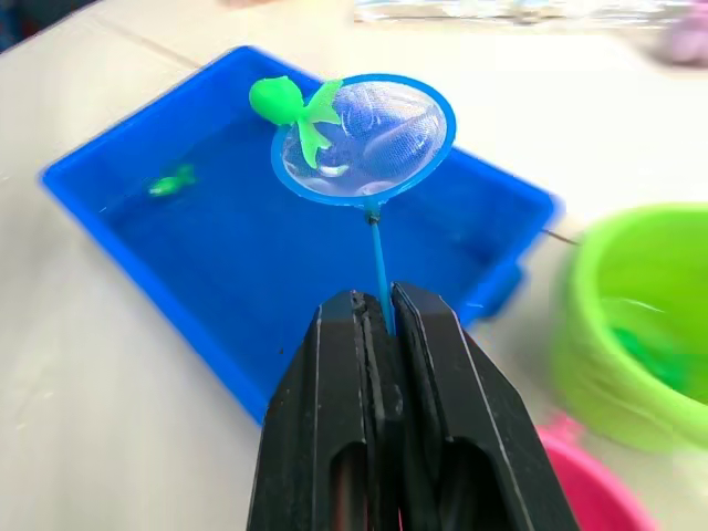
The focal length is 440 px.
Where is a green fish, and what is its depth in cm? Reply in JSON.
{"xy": [168, 185], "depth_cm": 35.6}
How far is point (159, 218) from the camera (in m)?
0.342
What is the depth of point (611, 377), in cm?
16.8
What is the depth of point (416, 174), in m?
0.158
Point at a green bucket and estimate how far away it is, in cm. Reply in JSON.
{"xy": [637, 295], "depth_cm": 23.9}
